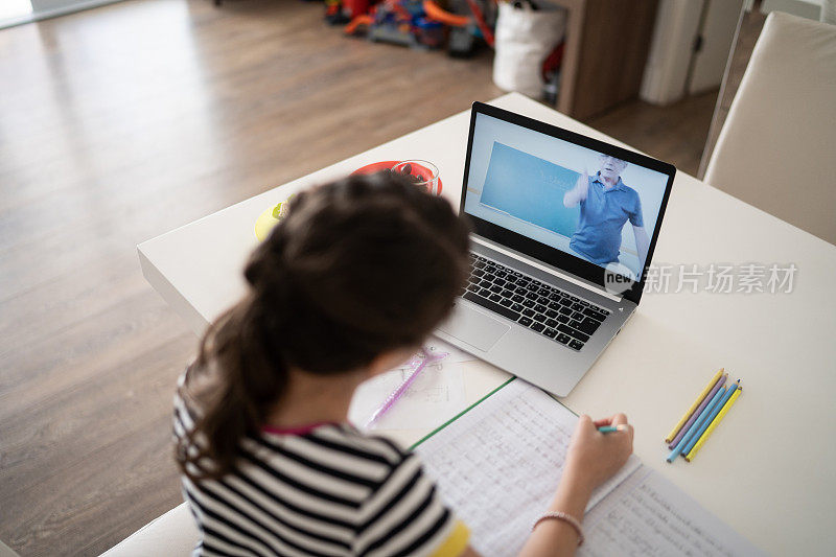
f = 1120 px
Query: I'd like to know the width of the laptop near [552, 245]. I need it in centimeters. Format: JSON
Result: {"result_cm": 27.5}
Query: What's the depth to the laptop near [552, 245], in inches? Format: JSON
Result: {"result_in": 69.7}
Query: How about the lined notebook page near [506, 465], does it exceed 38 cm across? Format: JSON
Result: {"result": false}
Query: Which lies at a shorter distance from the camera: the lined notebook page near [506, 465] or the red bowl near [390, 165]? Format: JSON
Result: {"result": "lined notebook page"}
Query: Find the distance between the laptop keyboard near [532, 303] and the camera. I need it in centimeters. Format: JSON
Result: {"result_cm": 173.8}
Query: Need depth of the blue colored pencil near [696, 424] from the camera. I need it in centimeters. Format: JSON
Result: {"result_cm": 157.3}
